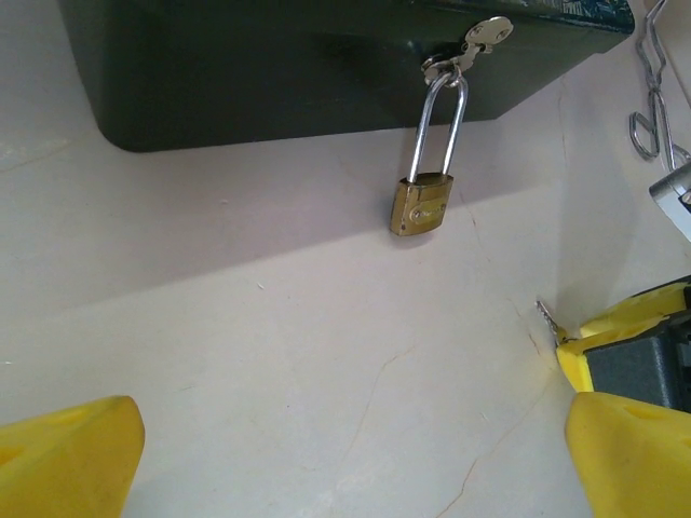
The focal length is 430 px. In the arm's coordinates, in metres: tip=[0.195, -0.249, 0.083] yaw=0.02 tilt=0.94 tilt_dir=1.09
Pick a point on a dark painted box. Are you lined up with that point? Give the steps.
Dark painted box: pixel (178, 72)
Spot straight below the gripper: (247, 414)
Offset right in the picture ≈ -0.043 m
Offset up in the picture ≈ 0.090 m
Picture right, in the arm's axes = (cos(yaw), sin(yaw)) = (cos(0.02), sin(0.02)) = (1.000, 0.020)
Picture up, in the arm's axes = (-sin(yaw), cos(yaw)) = (-0.020, 1.000)
Move = offset right · picture right + offset up · picture up = -0.043 · (1.000, 0.020) + 0.090 · (-0.020, 1.000) = (-0.045, 0.089) m
Goal = tip + move = (0.195, -0.249) + (-0.045, 0.089) = (0.150, -0.160) m
Length of the move = √((-0.045)² + 0.089²) = 0.100 m
Lined up (within 0.02 m)? 0.100 ≥ 0.02, so no
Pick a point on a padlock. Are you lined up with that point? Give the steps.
Padlock: pixel (421, 200)
Spot straight below the gripper: (247, 414)
Offset right in the picture ≈ 0.067 m
Offset up in the picture ≈ 0.090 m
Picture right, in the arm's axes = (cos(yaw), sin(yaw)) = (cos(0.02), sin(0.02)) = (1.000, 0.020)
Picture up, in the arm's axes = (-sin(yaw), cos(yaw)) = (-0.020, 1.000)
Move = offset right · picture right + offset up · picture up = 0.067 · (1.000, 0.020) + 0.090 · (-0.020, 1.000) = (0.065, 0.091) m
Goal = tip + move = (0.195, -0.249) + (0.065, 0.091) = (0.260, -0.158) m
Length of the move = √(0.065² + 0.091²) = 0.112 m
Lined up (within 0.02 m)? 0.112 ≥ 0.02, so no
